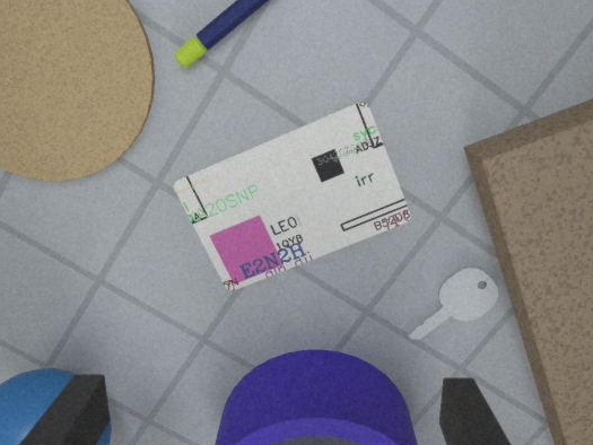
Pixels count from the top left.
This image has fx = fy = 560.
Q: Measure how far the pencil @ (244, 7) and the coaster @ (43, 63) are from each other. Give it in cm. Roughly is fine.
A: Approx. 8 cm
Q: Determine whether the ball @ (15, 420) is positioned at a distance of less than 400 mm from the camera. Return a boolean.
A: True
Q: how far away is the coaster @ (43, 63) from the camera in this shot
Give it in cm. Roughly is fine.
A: Approx. 21 cm
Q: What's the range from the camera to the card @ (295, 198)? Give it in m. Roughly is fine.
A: Approx. 0.23 m
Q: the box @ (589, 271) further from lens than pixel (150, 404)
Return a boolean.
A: False
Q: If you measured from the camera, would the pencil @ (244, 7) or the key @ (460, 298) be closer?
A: The pencil
